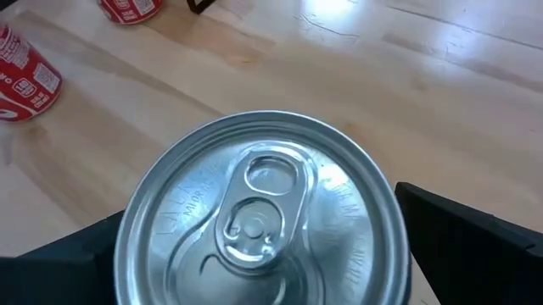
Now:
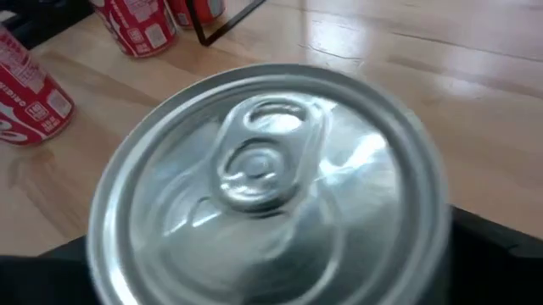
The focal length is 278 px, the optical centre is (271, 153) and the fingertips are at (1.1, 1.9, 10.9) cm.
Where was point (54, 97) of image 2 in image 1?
[41, 72]
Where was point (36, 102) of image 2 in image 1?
[23, 79]
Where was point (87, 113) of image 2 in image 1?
[77, 87]
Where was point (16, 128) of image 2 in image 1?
[4, 105]
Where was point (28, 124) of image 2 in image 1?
[16, 100]
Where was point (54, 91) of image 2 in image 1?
[40, 65]
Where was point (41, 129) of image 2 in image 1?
[30, 105]
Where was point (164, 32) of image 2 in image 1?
out of view
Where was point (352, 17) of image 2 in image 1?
out of view
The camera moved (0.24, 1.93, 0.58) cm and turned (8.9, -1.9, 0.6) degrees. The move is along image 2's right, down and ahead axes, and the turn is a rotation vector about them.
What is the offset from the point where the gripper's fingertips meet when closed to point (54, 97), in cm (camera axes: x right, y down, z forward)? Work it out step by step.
In image 1: (41, 72)
Lens distortion: small
With the camera's turn undone = (41, 72) rotated by (-8.9, 1.9, -0.6) degrees = (62, 121)
Shift in y = 121 − 97 = 24 px
Pixels from centre = 121 − 153 = -32 px
Depth = (focal length × move down − pixels from centre × move ahead) / shift = (278 × 1.93 − (-32) × 0.58) / 24 = (536.54 − (-18.56)) / 24 = 555.1 / 24 = 23.1 cm
Right of the camera ≈ -18.3 cm
Down from the camera ≈ -4.7 cm
Offset = (right, down, depth) − fingertips = (-18.3, -4.7, 23.1) − (1.1, 1.9, 10.9) = (-19.4, -6.6, 12.2) cm
If I closed now, would that point be between the fingertips? no
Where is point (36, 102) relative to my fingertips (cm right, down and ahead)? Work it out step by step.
In image 1: (23, 79)
Lens distortion: small
With the camera's turn undone = (23, 79) rotated by (-8.9, 1.9, -0.6) degrees = (45, 128)
Shift in y = 128 − 102 = 26 px
Pixels from centre = 128 − 153 = -25 px
Depth = (focal length × move down − pixels from centre × move ahead) / shift = (278 × 1.93 − (-25) × 0.58) / 26 = (536.54 − (-14.5)) / 26 = 551.04 / 26 = 21.2 cm
Right of the camera ≈ -18.2 cm
Down from the camera ≈ -3.9 cm
Offset = (right, down, depth) − fingertips = (-18.2, -3.9, 21.2) − (1.1, 1.9, 10.9) = (-19.3, -5.8, 10.3) cm
If I closed now, would that point be between the fingertips? no
